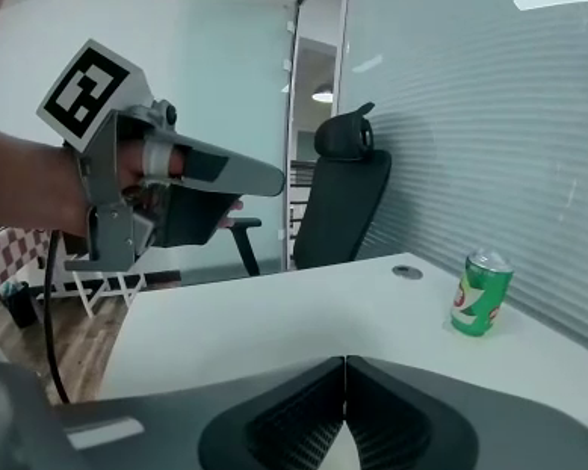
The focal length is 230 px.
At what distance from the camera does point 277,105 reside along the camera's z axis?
1683 millimetres

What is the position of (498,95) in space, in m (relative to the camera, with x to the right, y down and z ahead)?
(0.391, -0.298, 0.306)

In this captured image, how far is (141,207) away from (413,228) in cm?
61.6

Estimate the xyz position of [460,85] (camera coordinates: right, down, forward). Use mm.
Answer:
(361, -361, 386)

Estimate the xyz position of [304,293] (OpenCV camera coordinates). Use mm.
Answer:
(15, 97, 370)

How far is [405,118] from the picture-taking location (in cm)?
57.1

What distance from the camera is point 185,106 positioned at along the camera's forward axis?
59.79 inches

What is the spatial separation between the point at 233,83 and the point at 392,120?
55.78 inches

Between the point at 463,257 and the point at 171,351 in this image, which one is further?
the point at 463,257

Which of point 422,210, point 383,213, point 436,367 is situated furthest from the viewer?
point 383,213

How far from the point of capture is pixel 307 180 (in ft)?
7.119

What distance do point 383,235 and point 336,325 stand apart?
1.646ft

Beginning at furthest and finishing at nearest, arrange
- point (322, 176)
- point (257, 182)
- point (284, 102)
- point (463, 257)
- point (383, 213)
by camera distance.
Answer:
point (284, 102) > point (322, 176) > point (383, 213) > point (463, 257) > point (257, 182)

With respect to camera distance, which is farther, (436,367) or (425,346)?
(425,346)

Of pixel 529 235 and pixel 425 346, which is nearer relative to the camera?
pixel 425 346

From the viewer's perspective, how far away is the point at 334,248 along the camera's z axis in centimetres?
65.7

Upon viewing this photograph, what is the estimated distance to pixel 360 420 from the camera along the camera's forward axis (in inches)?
3.25

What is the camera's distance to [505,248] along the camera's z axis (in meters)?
0.329

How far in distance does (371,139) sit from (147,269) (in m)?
1.931

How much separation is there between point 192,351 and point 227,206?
18.1 cm

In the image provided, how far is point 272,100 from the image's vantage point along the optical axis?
166.5 centimetres

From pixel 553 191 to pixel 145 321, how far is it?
0.683 metres

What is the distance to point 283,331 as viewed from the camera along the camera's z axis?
0.934ft
